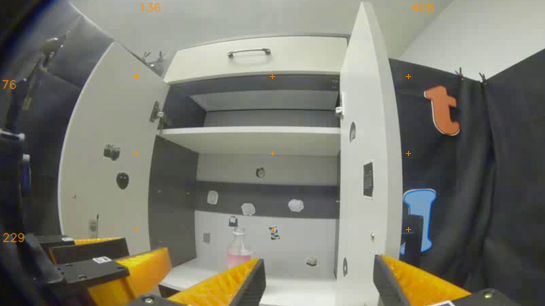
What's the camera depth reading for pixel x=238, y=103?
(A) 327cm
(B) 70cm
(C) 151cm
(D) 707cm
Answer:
B
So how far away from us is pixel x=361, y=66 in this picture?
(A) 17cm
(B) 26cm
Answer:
B
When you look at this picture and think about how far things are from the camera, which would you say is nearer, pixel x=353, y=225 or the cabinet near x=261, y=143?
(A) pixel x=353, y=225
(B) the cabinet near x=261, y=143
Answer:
A
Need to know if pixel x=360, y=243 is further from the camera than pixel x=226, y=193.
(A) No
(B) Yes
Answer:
A
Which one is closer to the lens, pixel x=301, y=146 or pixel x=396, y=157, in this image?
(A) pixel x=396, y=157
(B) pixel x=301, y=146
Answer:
A
